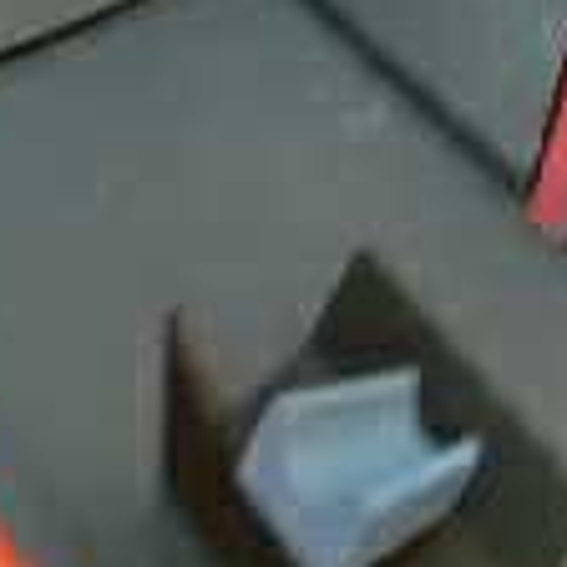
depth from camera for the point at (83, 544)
About 0.296 metres from the camera.

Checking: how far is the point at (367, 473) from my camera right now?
Maybe 0.266 metres.

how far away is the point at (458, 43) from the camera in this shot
The point at (458, 43) sits about 0.438 metres away.

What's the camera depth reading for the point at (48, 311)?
Estimated at 0.346 metres.

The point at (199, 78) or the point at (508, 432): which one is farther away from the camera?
The point at (199, 78), it's more distant.

